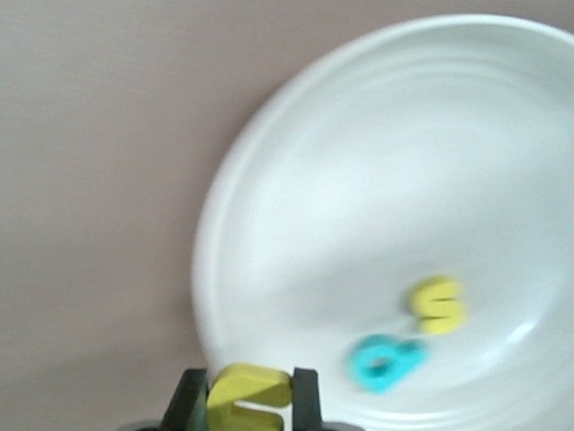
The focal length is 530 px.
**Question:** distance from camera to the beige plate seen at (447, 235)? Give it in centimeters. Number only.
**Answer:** 22

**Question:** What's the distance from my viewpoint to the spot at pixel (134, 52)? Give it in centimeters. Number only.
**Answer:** 20

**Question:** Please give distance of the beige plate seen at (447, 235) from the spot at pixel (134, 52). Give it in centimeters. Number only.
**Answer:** 15

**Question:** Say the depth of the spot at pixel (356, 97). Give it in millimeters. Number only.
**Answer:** 198

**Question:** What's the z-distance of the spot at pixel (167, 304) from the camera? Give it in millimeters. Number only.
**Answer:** 228

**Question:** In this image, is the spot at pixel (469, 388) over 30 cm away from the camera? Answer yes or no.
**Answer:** No.

